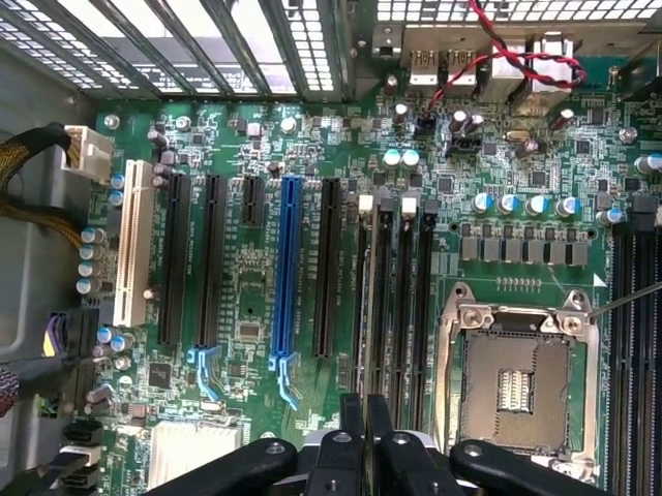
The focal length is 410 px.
Check whether the distance from the camera to the CPU socket at x=514, y=383 is below 20 inches. Return a boolean.
Answer:
True
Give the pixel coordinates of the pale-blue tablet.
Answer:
Not in frame.
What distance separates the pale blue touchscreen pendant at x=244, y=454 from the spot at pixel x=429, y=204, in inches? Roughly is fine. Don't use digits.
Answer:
Pale blue touchscreen pendant not found.
